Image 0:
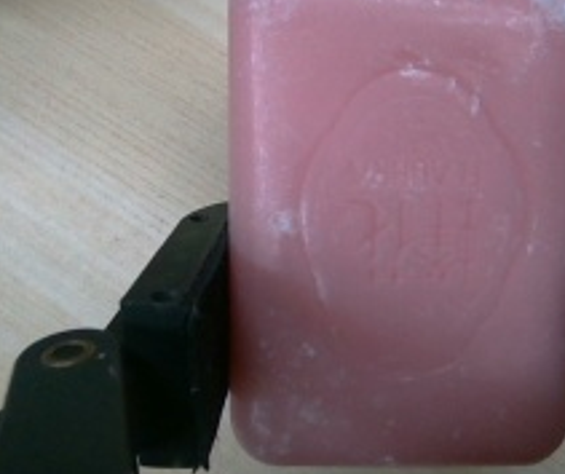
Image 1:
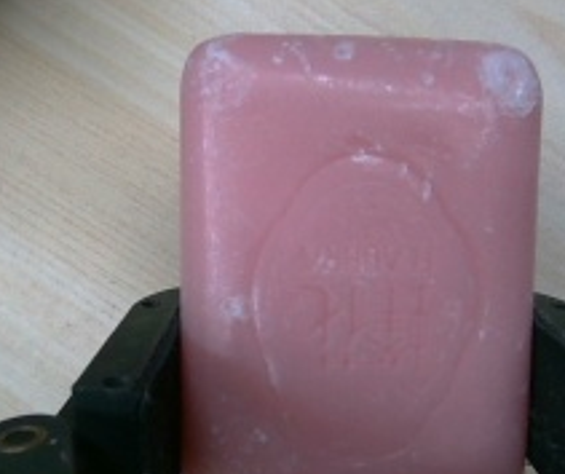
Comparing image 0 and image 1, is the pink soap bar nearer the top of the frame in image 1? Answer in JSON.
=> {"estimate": "no"}
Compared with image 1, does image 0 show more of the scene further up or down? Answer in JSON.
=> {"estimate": "down"}
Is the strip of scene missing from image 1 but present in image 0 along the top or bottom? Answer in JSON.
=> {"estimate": "bottom"}
